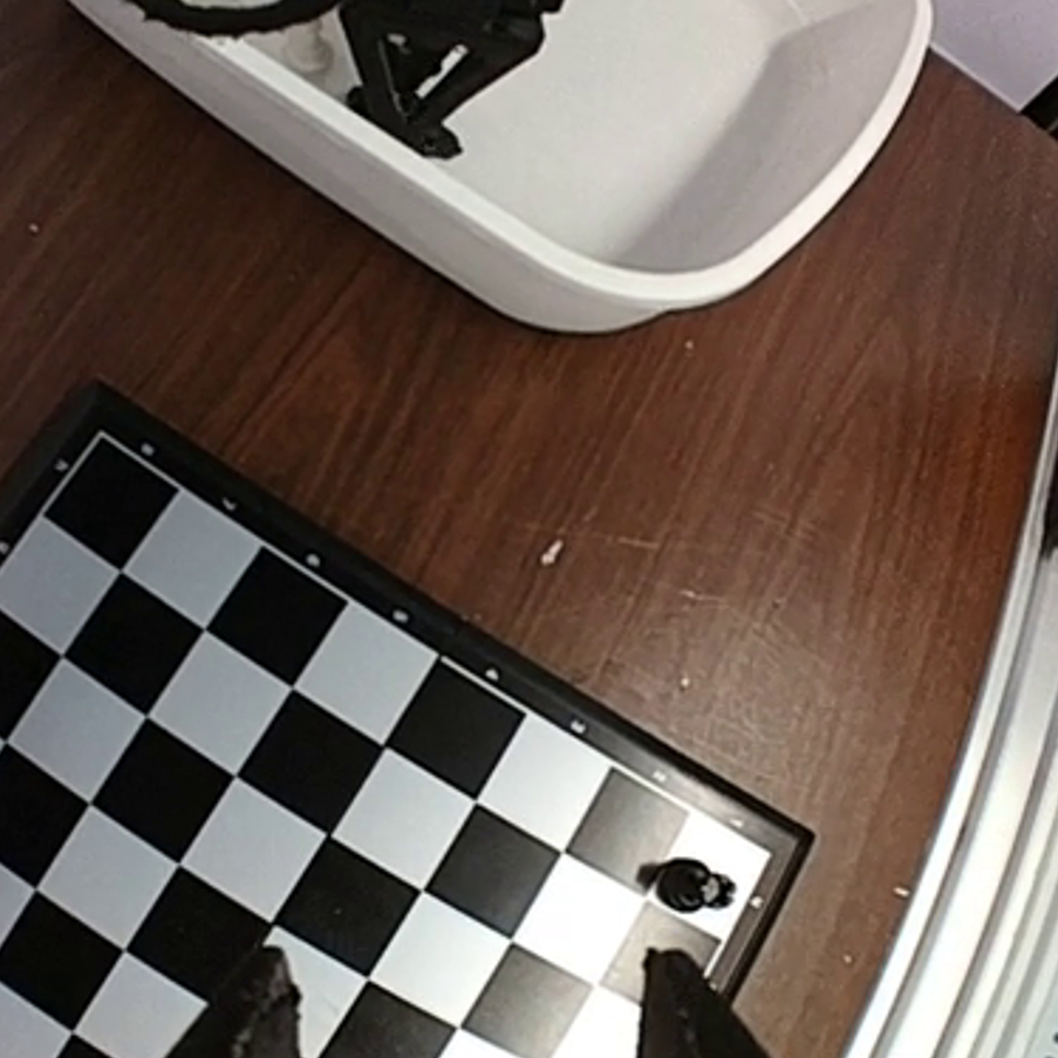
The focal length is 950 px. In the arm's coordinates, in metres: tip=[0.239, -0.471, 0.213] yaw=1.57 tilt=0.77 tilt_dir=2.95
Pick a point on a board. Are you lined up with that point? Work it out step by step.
Board: pixel (168, 736)
Going straight down, the gripper lands at: (358, 884)
Offset right in the image ≈ -0.058 m
Offset up in the image ≈ 0.040 m
Image right, in the arm's axes = (cos(yaw), sin(yaw)) = (cos(1.57), sin(1.57)) = (0.001, 1.000)
Image up, in the arm's axes = (-sin(yaw), cos(yaw)) = (-1.000, 0.001)
Move = offset right × image right + offset up × image up = -0.058 × (0.001, 1.000) + 0.040 × (-1.000, 0.001) = (-0.040, -0.058) m
Goal = tip + move = (0.239, -0.471) + (-0.040, -0.058) = (0.199, -0.529) m
Length of the move = √((-0.040)² + (-0.058)²) = 0.070 m
Lined up (within 0.02 m)? 0.070 ≥ 0.02, so no
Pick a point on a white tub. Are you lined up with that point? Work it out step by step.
White tub: pixel (714, 86)
Going straight down, the gripper lands at: (358, 884)
Offset right in the image ≈ 0.143 m
Offset up in the image ≈ 0.326 m
Image right, in the arm's axes = (cos(yaw), sin(yaw)) = (cos(1.57), sin(1.57)) = (0.001, 1.000)
Image up, in the arm's axes = (-sin(yaw), cos(yaw)) = (-1.000, 0.001)
Move = offset right × image right + offset up × image up = 0.143 × (0.001, 1.000) + 0.326 × (-1.000, 0.001) = (-0.326, 0.143) m
Goal = tip + move = (0.239, -0.471) + (-0.326, 0.143) = (-0.087, -0.328) m
Length of the move = √((-0.326)² + 0.143²) = 0.356 m
Lined up (within 0.02 m)? 0.356 ≥ 0.02, so no
